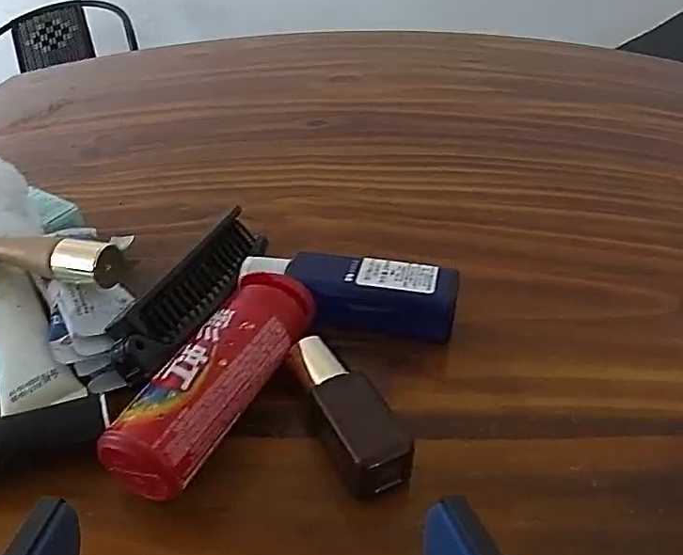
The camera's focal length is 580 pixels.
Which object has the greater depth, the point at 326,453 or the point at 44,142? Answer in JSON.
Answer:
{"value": "point at 44,142"}
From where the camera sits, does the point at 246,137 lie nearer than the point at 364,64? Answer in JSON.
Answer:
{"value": true}
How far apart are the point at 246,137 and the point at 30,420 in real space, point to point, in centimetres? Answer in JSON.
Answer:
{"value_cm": 27}
